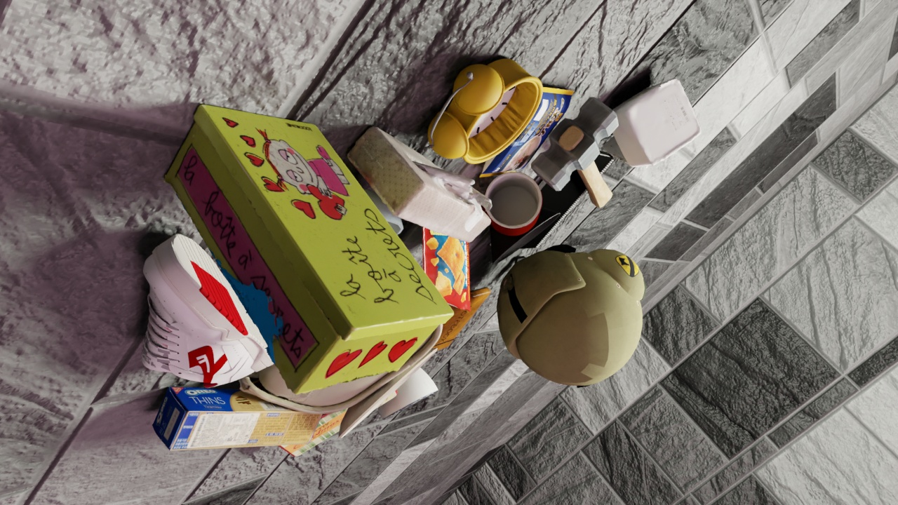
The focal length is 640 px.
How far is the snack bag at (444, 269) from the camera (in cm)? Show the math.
Endpoints: (452, 237), (454, 308)
Physical size ≈ 9.2 cm
Apparent size = √((454 − 452)² + (308 − 237)²) = 71 px
Distance = focal length × physical size / apparent size = 640 × 9.2 / 71 = 82.9 cm
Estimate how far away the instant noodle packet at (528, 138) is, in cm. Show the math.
Endpoints: (562, 88), (496, 174)
Physical size ≈ 13.4 cm
Apparent size = √((562 − 496)² + (174 − 88)²) = 108 px
Distance = focal length × physical size / apparent size = 640 × 13.4 / 108 = 79.4 cm
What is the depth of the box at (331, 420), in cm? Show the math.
Endpoints: (291, 455), (394, 391)
Physical size ≈ 19.8 cm
Apparent size = √((394 − 291)² + (455 − 391)²) = 121 px
Distance = focal length × physical size / apparent size = 640 × 19.8 / 121 = 104.7 cm
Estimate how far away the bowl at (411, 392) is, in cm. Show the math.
Endpoints: (378, 413), (431, 378)
Physical size ≈ 11.5 cm
Apparent size = √((431 − 378)² + (413 − 378)²) = 64 px
Distance = focal length × physical size / apparent size = 640 × 11.5 / 64 = 115.0 cm
